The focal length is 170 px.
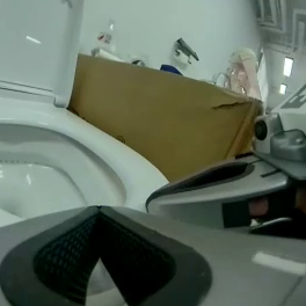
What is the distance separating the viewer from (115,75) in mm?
421

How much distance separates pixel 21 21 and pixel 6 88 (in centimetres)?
20.6

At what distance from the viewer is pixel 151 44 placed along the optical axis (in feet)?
3.395

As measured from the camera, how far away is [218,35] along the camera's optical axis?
5.350ft

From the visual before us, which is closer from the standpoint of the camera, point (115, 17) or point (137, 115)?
point (137, 115)

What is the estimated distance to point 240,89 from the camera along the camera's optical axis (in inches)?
17.93

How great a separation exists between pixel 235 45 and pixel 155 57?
5.340 ft

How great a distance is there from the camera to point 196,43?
1.401m

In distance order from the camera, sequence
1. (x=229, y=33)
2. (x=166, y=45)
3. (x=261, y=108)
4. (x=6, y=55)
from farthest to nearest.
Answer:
1. (x=229, y=33)
2. (x=166, y=45)
3. (x=6, y=55)
4. (x=261, y=108)

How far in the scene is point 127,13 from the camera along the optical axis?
79.0cm

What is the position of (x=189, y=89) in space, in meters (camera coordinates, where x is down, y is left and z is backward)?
(-0.113, -0.071, -0.316)

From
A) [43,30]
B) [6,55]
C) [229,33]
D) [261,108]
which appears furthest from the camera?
[229,33]

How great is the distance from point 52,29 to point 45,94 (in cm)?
21.2

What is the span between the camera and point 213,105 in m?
0.291

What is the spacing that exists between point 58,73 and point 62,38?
11.6cm

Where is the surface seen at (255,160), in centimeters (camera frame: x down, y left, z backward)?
(0.9, -9.3, -15.9)

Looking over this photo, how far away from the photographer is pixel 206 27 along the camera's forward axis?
141.6 centimetres

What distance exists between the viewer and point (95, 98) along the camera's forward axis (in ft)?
1.513

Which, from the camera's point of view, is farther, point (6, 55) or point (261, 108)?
point (6, 55)

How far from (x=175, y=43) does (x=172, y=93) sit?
3.685 feet

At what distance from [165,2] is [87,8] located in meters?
0.600

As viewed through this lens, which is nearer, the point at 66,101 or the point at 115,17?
the point at 66,101

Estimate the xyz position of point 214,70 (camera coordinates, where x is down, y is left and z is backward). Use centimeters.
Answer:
(-89.4, -73.5, -187.4)
